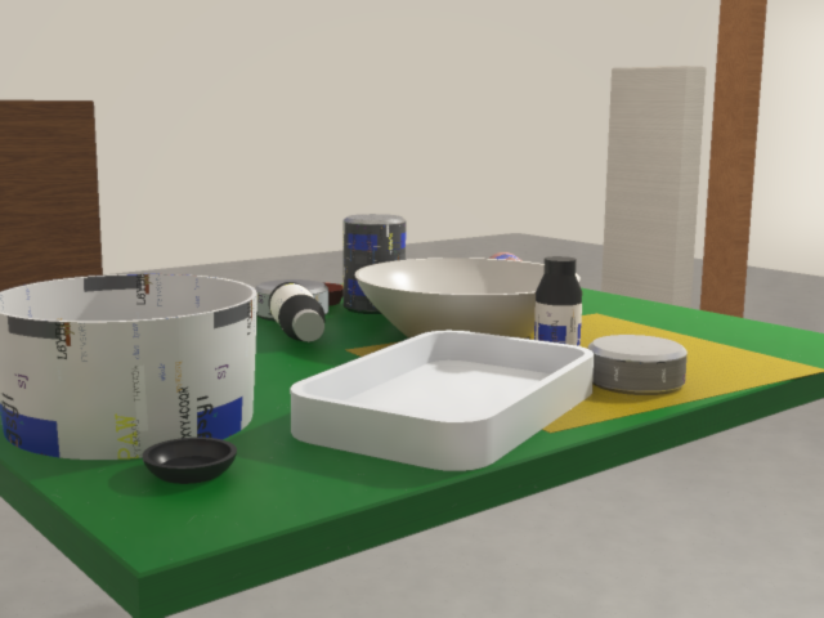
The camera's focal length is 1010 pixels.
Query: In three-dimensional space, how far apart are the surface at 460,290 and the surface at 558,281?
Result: 0.249 metres
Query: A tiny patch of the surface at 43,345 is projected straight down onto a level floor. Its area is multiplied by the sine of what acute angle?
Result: 2 degrees
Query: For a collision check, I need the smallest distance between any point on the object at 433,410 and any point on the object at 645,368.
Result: 0.005 metres
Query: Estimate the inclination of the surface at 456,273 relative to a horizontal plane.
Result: 56 degrees
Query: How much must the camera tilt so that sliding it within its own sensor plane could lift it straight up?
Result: 11 degrees
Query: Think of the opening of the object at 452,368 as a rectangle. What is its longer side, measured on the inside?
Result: 0.239 metres
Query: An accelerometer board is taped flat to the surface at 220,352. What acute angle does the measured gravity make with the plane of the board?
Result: 3 degrees
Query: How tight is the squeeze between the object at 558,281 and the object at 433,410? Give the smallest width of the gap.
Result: 0.038 metres
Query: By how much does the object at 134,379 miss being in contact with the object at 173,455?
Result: 0.010 metres
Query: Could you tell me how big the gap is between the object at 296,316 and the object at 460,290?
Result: 0.045 metres
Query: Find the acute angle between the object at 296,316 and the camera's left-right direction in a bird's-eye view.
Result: 74 degrees
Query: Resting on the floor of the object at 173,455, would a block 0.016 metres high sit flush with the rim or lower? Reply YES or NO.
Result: NO
